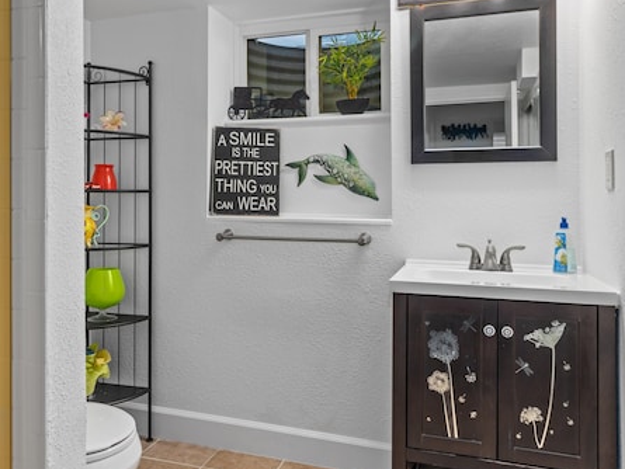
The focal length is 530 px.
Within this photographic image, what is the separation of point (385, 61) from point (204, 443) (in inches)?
83.5

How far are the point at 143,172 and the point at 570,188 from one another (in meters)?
2.06

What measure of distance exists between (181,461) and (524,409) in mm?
1630

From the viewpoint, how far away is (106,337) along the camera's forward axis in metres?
2.89

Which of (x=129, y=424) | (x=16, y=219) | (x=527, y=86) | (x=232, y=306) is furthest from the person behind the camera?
(x=232, y=306)

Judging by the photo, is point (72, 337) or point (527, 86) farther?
point (527, 86)

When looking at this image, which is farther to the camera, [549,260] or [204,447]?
[204,447]

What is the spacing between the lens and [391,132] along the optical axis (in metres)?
2.45

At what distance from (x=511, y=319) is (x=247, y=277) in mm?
1320

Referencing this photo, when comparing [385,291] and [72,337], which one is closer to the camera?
[72,337]

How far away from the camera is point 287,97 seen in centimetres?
278

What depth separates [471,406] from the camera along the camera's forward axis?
1781 millimetres

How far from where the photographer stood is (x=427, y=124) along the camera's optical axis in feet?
7.58

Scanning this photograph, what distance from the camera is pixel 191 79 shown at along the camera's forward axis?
8.75ft

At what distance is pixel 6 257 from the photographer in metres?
1.09

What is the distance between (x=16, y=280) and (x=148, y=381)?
184 cm

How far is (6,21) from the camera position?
3.51 feet

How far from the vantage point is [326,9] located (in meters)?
2.62

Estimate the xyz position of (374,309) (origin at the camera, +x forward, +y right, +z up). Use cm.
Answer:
(244, 28, -34)

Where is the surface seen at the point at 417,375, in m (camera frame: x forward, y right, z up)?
(1.84, 0.36, -0.49)

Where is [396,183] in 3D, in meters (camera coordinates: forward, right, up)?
(2.38, 0.38, 0.23)

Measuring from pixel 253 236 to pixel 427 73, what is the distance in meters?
1.11

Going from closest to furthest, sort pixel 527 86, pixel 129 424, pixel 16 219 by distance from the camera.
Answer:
pixel 16 219 < pixel 129 424 < pixel 527 86
